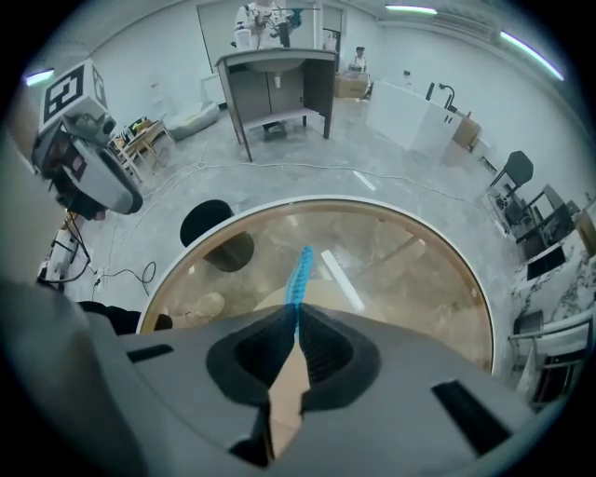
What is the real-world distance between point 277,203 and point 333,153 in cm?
105.5

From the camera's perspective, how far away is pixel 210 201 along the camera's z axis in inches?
19.25

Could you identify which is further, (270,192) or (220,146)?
(220,146)

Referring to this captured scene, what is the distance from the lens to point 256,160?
3.246 feet

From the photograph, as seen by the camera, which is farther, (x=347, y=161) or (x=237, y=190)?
(x=347, y=161)

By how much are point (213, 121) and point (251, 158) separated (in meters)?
1.62

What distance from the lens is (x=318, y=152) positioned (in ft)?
3.32

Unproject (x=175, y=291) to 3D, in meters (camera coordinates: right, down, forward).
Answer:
(-0.192, 0.087, 0.171)

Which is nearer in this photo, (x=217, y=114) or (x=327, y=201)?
(x=327, y=201)

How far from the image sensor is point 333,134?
46.18 inches

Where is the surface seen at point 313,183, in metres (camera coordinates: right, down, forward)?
(0.100, -0.329, 0.841)

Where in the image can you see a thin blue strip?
[301, 269]

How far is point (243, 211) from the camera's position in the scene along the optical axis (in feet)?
2.50

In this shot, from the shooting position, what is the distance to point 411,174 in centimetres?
89.4

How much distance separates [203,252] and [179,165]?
1.59m

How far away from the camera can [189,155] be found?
1172mm

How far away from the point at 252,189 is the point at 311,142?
0.72m

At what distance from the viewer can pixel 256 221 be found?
20.5 cm
